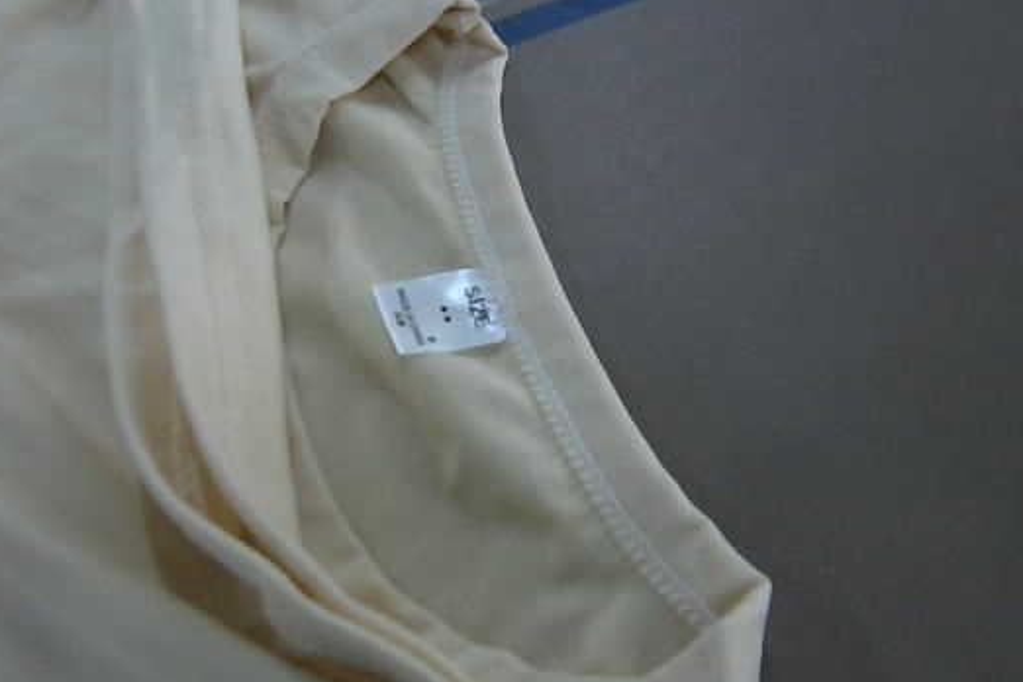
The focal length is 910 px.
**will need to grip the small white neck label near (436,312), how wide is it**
I'd put it at 2.5 centimeters.

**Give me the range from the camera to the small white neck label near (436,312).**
Roughly 20.3 centimeters from the viewpoint.

